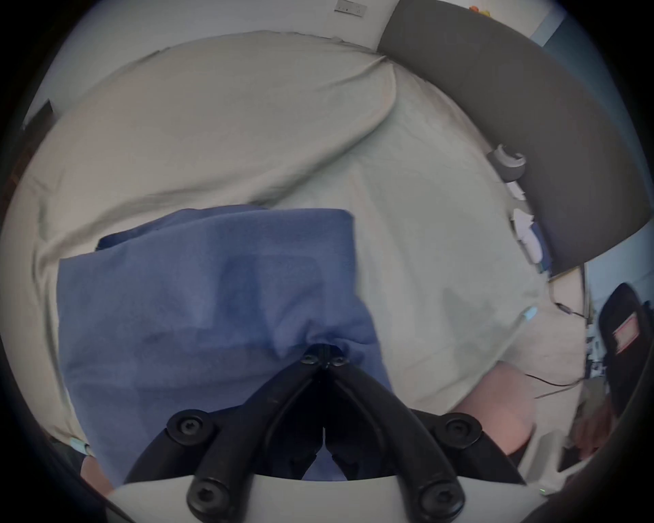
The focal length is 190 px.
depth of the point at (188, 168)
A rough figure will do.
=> about 124 mm
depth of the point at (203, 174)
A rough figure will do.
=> about 126 mm
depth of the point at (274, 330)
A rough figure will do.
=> about 108 mm
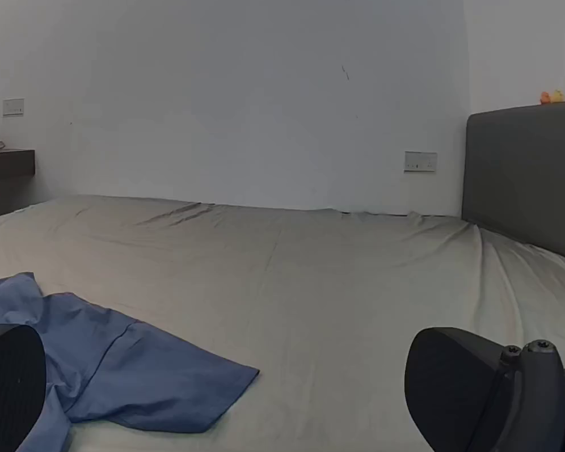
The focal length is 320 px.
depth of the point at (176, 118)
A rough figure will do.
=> about 1358 mm
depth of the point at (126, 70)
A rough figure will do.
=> about 1281 mm
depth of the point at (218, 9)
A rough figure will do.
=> about 1235 mm
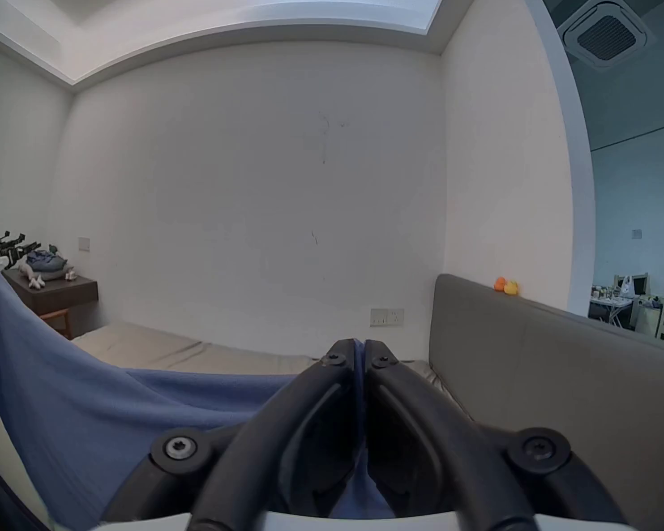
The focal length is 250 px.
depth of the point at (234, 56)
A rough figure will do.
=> about 1166 mm
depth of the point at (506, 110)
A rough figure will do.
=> about 624 mm
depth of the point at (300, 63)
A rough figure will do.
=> about 1167 mm
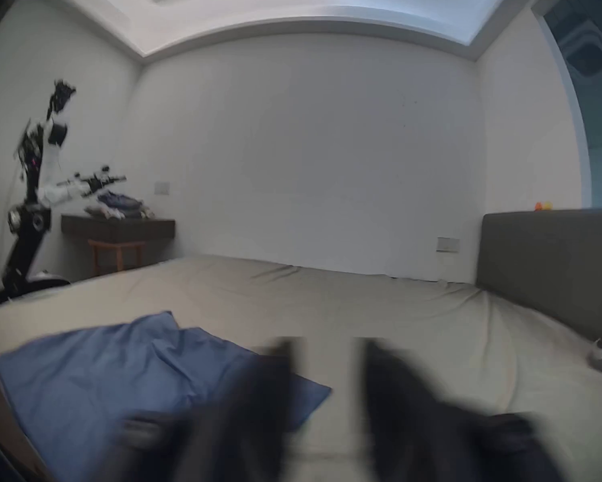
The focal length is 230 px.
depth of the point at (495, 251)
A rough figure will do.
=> about 1039 mm
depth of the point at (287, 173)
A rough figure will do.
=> about 1466 mm
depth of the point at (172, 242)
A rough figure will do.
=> about 1662 mm
